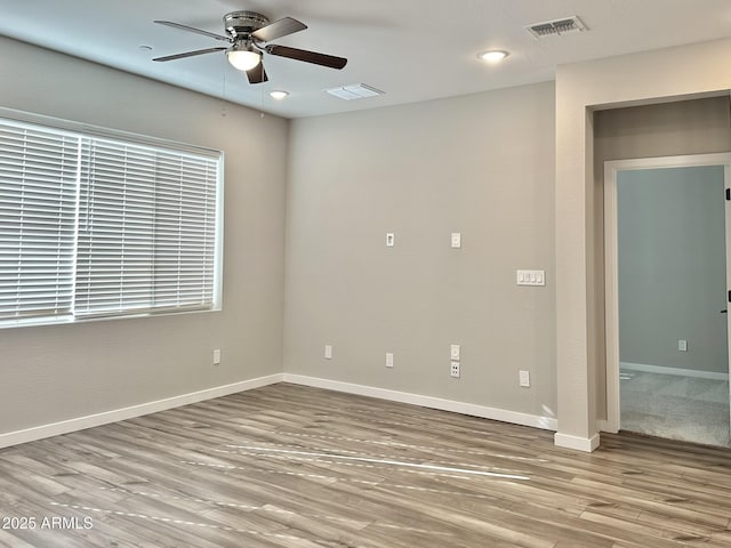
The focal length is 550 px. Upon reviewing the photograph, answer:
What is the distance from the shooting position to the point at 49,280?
157 inches

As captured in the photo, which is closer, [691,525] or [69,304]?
[691,525]

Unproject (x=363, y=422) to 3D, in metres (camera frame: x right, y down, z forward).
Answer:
(-0.01, 1.21, 4.45)

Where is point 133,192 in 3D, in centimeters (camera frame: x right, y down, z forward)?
(-191, -67, 452)

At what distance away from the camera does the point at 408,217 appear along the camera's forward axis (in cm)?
514

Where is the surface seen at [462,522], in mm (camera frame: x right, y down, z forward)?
(480, 1236, 2730)

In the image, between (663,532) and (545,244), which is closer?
(663,532)

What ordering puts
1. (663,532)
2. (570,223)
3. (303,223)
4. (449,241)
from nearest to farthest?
1. (663,532)
2. (570,223)
3. (449,241)
4. (303,223)

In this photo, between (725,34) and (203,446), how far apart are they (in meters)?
4.32

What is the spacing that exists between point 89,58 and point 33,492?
3033 millimetres

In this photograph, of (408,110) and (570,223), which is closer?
(570,223)

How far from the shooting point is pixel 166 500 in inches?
116

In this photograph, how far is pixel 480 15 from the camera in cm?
322

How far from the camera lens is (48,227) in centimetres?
396

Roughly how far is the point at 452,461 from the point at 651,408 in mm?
2526

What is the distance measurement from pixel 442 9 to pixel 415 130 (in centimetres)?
195

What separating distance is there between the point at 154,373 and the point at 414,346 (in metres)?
2.29

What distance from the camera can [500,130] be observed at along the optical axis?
4.63 metres

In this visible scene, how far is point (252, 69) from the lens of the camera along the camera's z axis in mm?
3363

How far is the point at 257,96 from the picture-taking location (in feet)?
16.6

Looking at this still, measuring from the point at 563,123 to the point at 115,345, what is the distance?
12.6ft

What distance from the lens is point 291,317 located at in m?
5.92

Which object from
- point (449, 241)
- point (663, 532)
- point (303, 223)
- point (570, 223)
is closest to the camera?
point (663, 532)
